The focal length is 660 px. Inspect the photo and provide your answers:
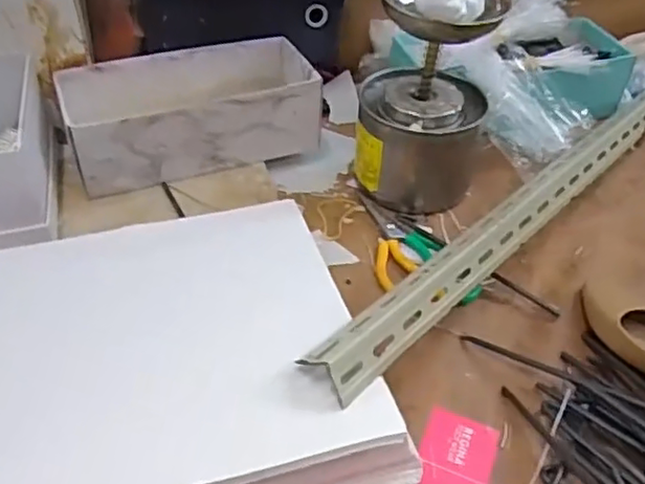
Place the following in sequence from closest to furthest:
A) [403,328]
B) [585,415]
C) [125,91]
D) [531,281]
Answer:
[403,328] → [585,415] → [531,281] → [125,91]

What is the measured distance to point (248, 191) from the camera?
728mm

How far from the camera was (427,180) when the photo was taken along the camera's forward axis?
0.728 metres

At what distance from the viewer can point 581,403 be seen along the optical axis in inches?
21.77

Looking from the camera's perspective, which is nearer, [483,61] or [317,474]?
[317,474]

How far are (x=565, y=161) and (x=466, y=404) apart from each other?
31.4 centimetres

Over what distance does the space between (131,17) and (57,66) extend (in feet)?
0.454

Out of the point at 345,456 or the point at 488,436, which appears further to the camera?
the point at 488,436

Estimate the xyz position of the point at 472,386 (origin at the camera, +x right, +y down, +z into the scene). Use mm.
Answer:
(130, 125, 569)

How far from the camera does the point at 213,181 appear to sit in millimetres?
730

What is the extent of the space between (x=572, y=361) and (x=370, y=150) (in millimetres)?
302

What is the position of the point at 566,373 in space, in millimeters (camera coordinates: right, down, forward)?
(217, 117, 583)

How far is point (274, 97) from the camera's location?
0.732 meters

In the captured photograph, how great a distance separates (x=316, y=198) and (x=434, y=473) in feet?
1.163

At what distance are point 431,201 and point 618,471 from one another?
0.346 meters

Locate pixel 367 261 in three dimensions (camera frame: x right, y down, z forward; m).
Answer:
(0.045, 0.020, 0.669)

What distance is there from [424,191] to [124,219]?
0.326 meters

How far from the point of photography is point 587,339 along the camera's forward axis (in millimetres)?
608

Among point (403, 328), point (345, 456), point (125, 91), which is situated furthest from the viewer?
point (125, 91)

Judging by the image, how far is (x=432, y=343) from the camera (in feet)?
1.965

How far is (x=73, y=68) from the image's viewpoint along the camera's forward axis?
2.385ft

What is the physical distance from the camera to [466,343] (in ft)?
1.984

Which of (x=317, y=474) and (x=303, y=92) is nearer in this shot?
(x=317, y=474)
